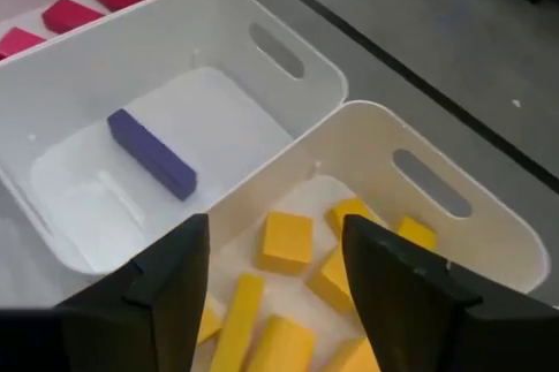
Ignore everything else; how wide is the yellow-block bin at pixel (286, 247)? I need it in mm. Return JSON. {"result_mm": 31}
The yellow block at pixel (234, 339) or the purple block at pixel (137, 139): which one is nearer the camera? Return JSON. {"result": "yellow block"}
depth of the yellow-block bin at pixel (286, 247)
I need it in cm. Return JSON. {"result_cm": 22.7}
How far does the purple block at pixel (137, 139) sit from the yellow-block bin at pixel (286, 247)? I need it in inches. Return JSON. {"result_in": 4.9}
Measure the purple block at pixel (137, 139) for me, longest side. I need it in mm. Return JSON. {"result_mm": 80}
